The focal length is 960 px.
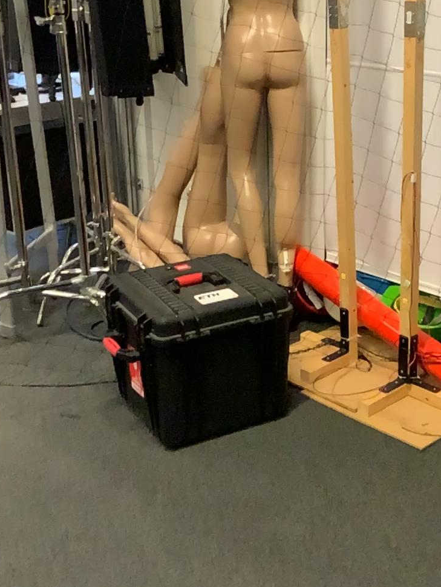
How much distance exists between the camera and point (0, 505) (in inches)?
105

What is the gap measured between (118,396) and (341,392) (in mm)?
722

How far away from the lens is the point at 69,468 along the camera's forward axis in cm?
282

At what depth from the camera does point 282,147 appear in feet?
11.4

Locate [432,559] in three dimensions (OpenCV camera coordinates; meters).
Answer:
(0.51, 0.65, 2.37)

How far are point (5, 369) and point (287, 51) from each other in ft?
4.87

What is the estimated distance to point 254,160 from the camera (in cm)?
354

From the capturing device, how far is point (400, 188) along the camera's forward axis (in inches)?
109

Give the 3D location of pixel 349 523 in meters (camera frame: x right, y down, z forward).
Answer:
(0.34, 0.59, 2.52)

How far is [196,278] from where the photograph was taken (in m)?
2.97

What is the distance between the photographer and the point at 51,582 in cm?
237

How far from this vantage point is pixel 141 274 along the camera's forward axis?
3115 mm

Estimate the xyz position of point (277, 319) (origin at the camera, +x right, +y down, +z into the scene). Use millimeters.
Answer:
(174, 78, 2930)

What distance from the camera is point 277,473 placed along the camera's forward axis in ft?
9.04
